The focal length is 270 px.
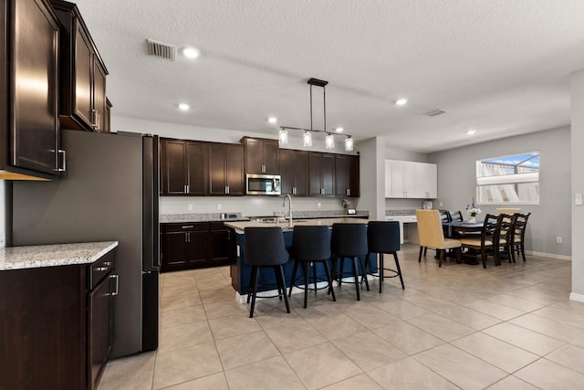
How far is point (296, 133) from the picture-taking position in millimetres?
5930

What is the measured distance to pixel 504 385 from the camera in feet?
5.58

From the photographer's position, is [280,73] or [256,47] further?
[280,73]

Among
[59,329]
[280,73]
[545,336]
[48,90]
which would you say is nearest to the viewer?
[59,329]

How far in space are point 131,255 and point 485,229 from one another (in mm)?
5339

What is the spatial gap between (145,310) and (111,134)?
54.2 inches

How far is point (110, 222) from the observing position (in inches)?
78.9

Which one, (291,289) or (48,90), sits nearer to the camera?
(48,90)

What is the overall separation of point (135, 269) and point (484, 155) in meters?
7.66

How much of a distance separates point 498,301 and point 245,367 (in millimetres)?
2974

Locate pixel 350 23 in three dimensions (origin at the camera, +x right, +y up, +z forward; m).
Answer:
(0.49, 1.42, 2.23)

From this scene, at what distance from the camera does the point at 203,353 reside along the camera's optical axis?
2131 mm

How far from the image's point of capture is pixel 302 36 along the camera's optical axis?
95.6 inches

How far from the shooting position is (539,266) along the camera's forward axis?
483cm

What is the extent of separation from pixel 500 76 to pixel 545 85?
2.64 ft

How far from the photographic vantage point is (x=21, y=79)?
1.40 metres

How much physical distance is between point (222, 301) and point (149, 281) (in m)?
1.26

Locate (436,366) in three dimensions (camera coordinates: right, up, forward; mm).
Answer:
(1018, -1207, 1905)

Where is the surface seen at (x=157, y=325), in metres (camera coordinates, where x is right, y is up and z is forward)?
(-1.08, -1.05, 2.18)

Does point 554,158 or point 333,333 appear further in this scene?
point 554,158

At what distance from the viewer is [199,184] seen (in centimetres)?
501

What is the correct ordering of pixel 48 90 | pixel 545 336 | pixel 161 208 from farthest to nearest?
pixel 161 208, pixel 545 336, pixel 48 90

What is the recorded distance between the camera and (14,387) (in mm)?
1359
